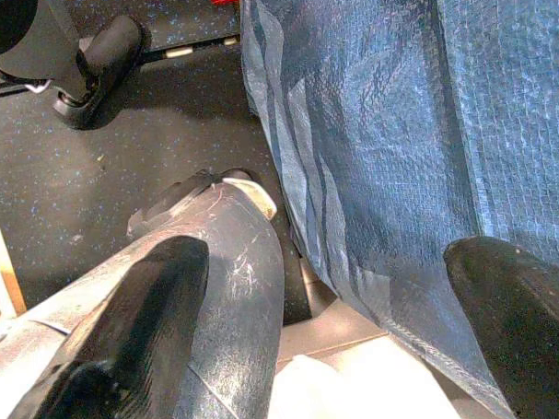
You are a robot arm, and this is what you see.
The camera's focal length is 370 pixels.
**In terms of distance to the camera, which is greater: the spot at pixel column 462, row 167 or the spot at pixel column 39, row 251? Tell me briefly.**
My answer is the spot at pixel column 39, row 251.

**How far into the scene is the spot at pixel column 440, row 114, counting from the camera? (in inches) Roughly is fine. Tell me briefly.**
That's 5in.

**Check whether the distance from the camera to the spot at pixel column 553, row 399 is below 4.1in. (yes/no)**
Yes

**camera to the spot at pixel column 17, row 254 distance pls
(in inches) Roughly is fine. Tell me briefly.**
Roughly 25in from the viewpoint.

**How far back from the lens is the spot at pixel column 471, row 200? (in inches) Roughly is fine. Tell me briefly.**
Estimated at 5in.

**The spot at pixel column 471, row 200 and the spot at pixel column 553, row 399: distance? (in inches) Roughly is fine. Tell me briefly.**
Approximately 3in.

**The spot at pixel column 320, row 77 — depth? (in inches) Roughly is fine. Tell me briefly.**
It's 8in away.

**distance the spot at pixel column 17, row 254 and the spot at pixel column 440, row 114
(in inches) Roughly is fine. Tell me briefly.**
The distance is about 29in.

